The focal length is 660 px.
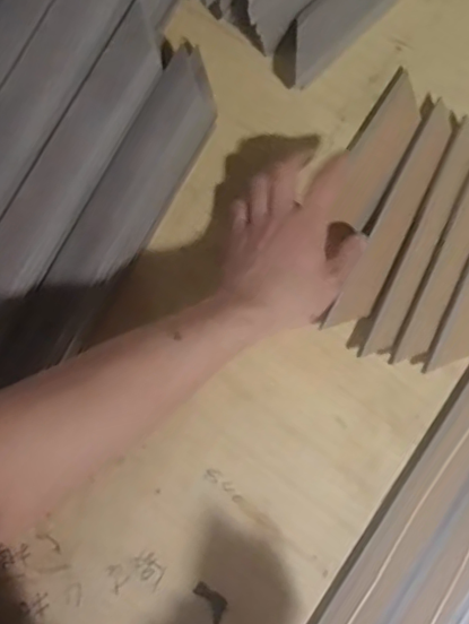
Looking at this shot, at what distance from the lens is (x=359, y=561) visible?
53.6 centimetres

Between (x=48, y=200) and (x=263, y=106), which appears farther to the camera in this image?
(x=263, y=106)

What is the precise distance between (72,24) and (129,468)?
0.37 m

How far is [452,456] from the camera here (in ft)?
1.77

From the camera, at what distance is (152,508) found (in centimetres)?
56.4

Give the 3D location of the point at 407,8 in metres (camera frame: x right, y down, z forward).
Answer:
(0.162, -0.284, 0.606)

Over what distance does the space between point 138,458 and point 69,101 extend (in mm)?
302

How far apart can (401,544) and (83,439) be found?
11.16 inches

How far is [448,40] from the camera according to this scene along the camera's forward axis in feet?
1.98

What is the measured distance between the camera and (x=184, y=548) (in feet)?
1.84

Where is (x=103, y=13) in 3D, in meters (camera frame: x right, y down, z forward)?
(-0.108, -0.246, 0.533)

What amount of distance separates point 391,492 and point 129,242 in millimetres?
299

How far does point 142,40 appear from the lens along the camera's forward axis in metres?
0.54

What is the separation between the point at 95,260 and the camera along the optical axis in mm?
535

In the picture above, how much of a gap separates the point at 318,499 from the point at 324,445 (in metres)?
0.04

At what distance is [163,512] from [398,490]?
0.645 ft

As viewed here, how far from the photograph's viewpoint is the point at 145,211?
551 millimetres

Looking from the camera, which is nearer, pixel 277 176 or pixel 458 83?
pixel 277 176

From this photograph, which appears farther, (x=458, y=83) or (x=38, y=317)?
(x=458, y=83)

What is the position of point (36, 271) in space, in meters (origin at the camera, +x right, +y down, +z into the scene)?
(-0.157, -0.032, 0.524)

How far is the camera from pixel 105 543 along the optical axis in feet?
1.84
